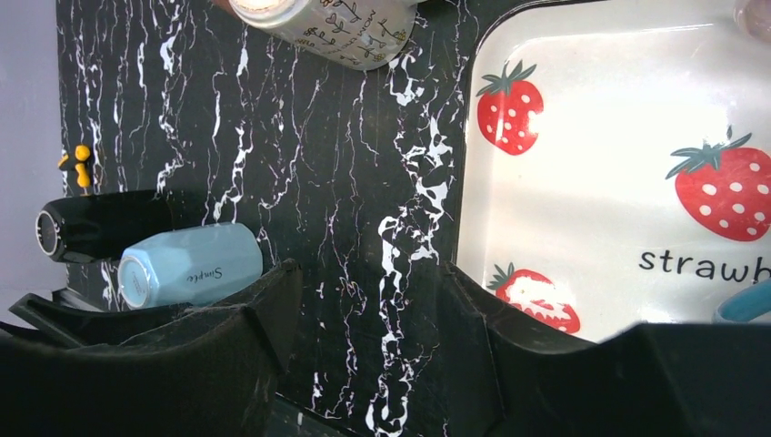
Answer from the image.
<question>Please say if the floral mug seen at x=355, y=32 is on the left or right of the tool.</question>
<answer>Left.</answer>
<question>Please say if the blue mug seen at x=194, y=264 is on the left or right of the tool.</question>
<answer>Left.</answer>
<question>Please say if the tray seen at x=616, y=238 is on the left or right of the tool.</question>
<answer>Right.</answer>
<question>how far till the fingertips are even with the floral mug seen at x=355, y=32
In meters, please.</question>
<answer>0.187m.</answer>
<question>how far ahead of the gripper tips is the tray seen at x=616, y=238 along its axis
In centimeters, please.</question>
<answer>7.2cm.</answer>
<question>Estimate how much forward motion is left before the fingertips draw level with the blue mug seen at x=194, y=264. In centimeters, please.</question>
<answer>11.6cm.</answer>
